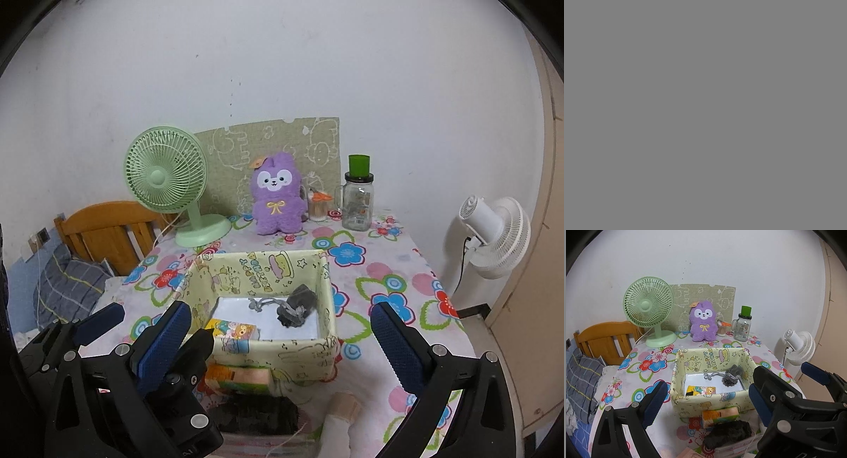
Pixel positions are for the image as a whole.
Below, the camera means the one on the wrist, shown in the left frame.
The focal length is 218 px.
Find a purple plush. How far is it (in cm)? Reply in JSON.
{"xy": [277, 194], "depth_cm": 53.0}
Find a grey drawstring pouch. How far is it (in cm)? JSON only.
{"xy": [296, 306], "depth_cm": 28.0}
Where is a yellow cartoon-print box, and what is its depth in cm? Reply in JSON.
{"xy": [282, 356], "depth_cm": 19.1}
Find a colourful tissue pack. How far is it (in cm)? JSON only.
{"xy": [234, 329], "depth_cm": 27.3}
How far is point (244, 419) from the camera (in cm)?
16.1
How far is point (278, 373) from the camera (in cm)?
21.8
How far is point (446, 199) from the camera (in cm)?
58.9
